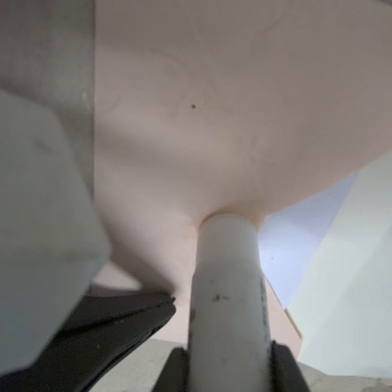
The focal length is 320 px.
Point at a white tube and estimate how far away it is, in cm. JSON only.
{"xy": [223, 290], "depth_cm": 9.4}
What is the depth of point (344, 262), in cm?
13.2
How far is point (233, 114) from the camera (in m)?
0.096
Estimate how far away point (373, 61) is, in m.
0.088
